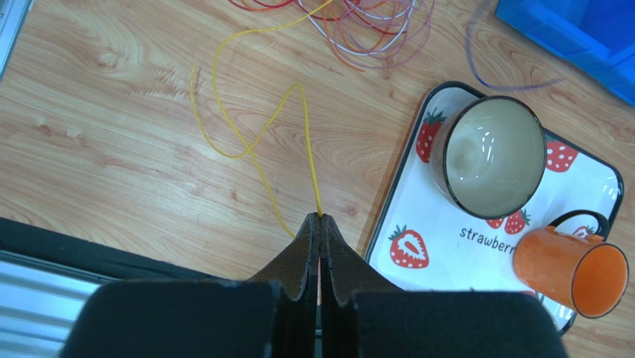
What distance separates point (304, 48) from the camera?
33.7cm

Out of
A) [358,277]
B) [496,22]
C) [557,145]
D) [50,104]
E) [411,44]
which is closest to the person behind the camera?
[358,277]

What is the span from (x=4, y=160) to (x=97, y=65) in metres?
0.12

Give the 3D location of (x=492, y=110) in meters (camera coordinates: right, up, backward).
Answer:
(0.182, 0.076, -0.343)

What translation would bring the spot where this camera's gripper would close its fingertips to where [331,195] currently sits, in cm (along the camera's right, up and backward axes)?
(1.1, 0.3, -21.4)

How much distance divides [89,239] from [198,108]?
16.3 cm

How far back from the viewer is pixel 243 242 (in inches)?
13.55

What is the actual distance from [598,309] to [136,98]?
56.0 cm

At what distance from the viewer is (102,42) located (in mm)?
289

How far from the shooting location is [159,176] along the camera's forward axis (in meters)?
0.32

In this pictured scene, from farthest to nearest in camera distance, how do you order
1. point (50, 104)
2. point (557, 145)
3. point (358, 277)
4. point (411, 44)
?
point (557, 145)
point (411, 44)
point (50, 104)
point (358, 277)

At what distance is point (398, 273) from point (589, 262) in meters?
0.24

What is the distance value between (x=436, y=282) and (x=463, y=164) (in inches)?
6.03

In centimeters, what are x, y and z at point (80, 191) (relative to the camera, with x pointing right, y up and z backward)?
(-22.8, -0.9, -29.9)

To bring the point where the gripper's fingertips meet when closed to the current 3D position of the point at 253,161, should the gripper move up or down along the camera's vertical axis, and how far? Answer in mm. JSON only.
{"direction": "up", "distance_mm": 40}

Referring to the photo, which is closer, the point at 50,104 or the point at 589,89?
the point at 50,104

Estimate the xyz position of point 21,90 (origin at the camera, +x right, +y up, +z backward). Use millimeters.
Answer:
(-263, 80, -278)

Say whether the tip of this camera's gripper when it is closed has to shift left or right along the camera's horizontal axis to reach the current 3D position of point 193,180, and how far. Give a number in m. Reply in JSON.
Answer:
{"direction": "left", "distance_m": 0.129}

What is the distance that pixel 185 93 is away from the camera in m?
0.31

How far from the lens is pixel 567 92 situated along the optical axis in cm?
43.5

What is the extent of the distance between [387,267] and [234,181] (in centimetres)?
20.6

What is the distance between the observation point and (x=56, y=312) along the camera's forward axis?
0.30 meters

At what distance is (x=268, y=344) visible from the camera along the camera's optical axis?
0.107 feet

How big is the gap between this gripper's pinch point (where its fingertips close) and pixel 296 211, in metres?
0.21

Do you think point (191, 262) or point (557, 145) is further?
point (557, 145)

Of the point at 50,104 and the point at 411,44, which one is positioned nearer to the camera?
the point at 50,104

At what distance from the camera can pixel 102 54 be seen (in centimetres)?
29.0
